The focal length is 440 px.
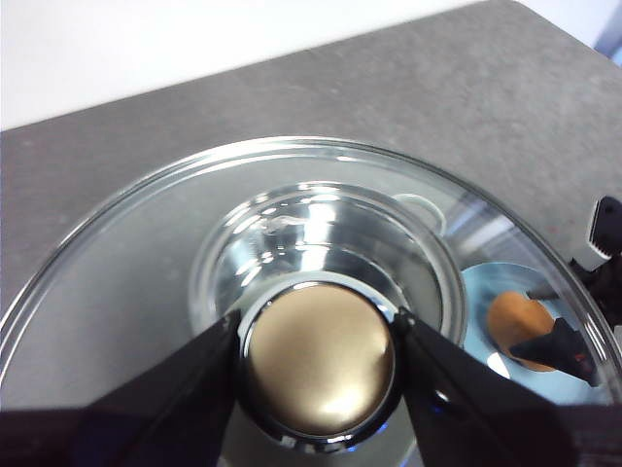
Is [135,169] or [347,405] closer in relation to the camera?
[347,405]

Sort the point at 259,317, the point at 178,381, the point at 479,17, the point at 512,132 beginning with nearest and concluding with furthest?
the point at 178,381 < the point at 259,317 < the point at 512,132 < the point at 479,17

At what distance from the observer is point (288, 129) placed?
71.5 cm

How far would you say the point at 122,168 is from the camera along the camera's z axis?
638 millimetres

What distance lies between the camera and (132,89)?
73.0 cm

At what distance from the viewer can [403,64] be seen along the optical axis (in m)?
0.857

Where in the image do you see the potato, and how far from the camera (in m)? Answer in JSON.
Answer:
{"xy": [520, 332], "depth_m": 0.474}

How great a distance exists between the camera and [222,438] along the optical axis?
0.349 feet

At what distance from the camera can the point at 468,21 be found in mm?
978

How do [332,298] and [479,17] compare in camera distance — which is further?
[479,17]

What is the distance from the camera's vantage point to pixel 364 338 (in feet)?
0.355

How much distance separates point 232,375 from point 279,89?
72.9 cm

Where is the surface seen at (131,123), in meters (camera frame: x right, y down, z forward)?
(-0.294, -0.175, 0.699)

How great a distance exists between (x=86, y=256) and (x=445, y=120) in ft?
2.247

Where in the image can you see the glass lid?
(147,244)

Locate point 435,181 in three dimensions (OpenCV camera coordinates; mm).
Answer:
(58, -26, 216)

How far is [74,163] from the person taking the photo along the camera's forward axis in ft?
2.091

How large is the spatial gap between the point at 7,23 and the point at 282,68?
0.422 m

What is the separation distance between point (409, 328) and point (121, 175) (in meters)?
0.608
